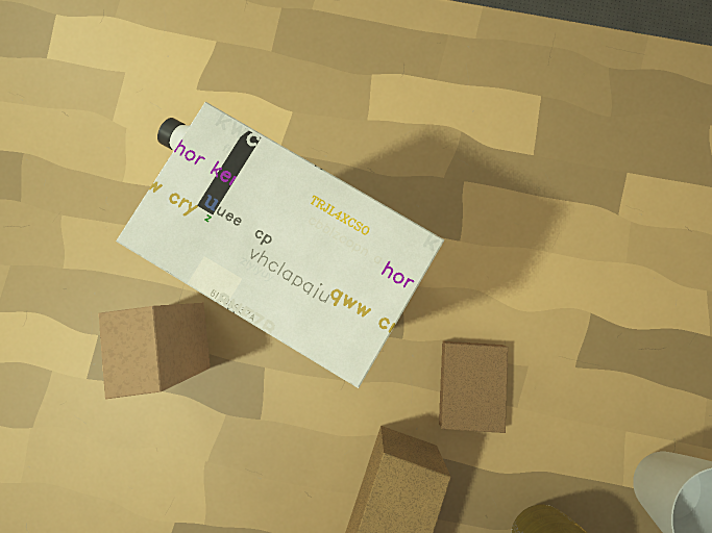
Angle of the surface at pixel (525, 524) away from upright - 6°
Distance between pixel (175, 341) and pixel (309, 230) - 22.9 cm
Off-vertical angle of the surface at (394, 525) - 90°
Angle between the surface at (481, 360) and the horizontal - 0°
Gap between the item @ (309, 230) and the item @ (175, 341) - 5.5 cm
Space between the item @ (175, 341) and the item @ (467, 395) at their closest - 23.7 cm
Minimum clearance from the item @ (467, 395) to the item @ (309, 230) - 7.2 cm
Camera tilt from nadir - 4°
